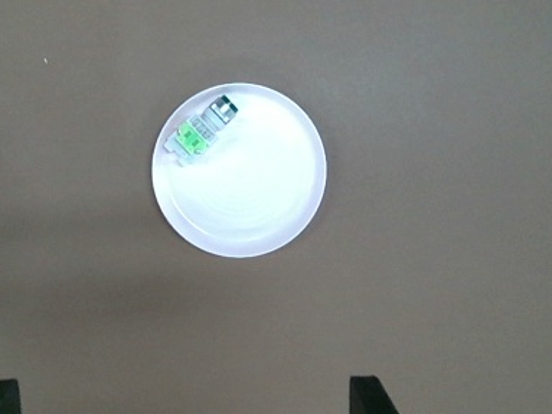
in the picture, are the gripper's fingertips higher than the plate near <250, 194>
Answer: No.
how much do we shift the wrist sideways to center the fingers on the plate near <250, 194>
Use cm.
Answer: 4.5 cm to the right.
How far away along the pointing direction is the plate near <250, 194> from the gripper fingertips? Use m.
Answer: About 0.445 m.
